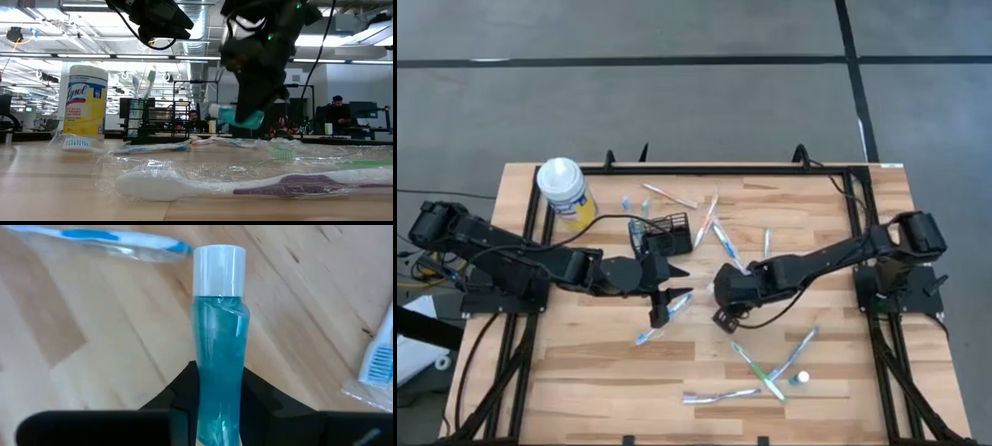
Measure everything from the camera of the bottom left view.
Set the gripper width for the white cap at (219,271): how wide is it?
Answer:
2.0 cm.
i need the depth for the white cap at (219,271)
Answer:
7.4 cm.
